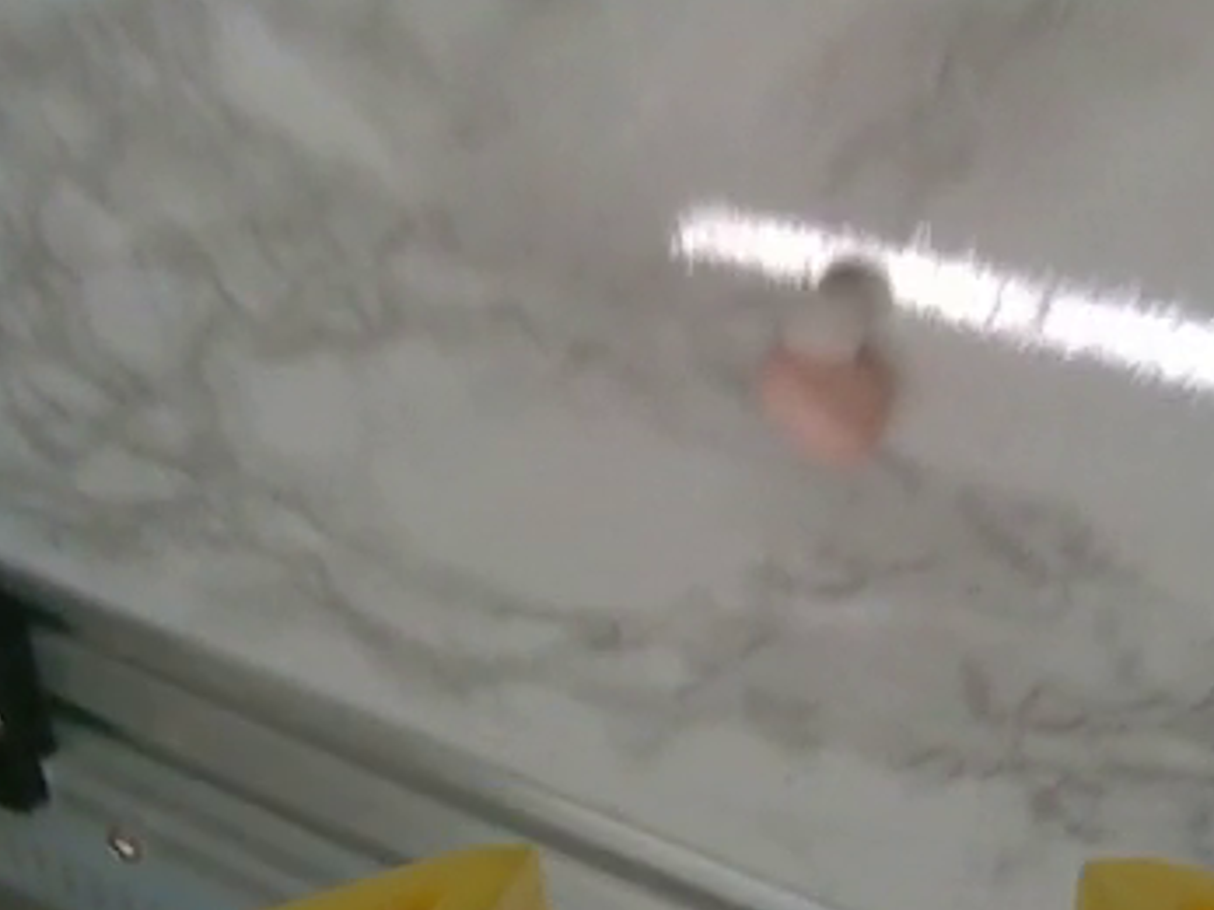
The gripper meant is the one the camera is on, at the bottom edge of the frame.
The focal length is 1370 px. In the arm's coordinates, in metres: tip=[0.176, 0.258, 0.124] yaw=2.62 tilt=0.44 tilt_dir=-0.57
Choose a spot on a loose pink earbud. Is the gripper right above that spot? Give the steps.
Loose pink earbud: pixel (827, 397)
Spot straight below the gripper: (1173, 318)
Gap right in the image ~ -0.045 m
Gap up in the image ~ -0.016 m
Image right, in the arm's axes = (cos(yaw), sin(yaw)) = (cos(2.62), sin(2.62)) = (-0.867, 0.498)
Image up, in the arm's axes = (-sin(yaw), cos(yaw)) = (-0.498, -0.867)
Move = gap right * image right + gap up * image up = -0.045 * (-0.867, 0.498) + (-0.016) * (-0.498, -0.867) = (0.047, -0.009) m
Goal = tip + move = (0.176, 0.258) + (0.047, -0.009) = (0.223, 0.249) m
Distance to move = sqrt(0.047**2 + (-0.009)**2) = 0.048 m
Lined up (within 0.02 m)? 0.048 >= 0.02, so no
